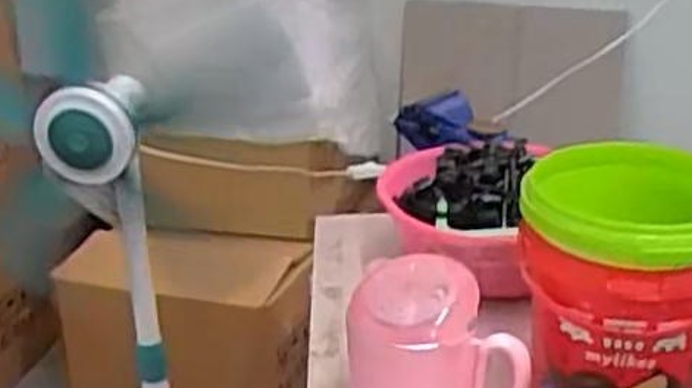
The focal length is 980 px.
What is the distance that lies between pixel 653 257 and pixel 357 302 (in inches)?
6.87

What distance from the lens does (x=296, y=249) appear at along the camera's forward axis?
5.693 ft

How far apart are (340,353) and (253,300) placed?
935 mm

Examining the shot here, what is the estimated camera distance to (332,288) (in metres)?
0.784

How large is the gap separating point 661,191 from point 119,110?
0.613 meters

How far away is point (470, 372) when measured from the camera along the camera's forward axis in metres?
0.571

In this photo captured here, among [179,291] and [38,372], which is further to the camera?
[38,372]

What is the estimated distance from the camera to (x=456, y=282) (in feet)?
1.930

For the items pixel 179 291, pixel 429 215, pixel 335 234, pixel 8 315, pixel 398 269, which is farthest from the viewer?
pixel 8 315

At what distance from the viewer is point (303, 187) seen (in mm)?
1543

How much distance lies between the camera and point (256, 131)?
1.700 meters

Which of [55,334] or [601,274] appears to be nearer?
[601,274]

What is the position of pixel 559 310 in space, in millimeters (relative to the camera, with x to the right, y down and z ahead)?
(126, 69, 575)

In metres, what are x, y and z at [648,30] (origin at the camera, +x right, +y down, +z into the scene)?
(0.456, -0.247, 1.455)

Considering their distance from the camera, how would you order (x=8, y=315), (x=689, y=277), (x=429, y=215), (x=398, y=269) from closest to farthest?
(x=689, y=277)
(x=398, y=269)
(x=429, y=215)
(x=8, y=315)

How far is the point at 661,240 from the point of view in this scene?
0.525 m

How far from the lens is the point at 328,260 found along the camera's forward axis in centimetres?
83.7

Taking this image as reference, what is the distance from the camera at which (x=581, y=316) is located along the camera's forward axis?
22.23 inches

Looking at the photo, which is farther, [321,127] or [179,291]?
[321,127]

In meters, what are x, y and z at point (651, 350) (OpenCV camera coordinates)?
(0.178, 0.091, 0.562)

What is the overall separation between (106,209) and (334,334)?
1.442 m

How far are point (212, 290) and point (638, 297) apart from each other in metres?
1.184

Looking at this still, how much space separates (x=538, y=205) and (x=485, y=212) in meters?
0.182
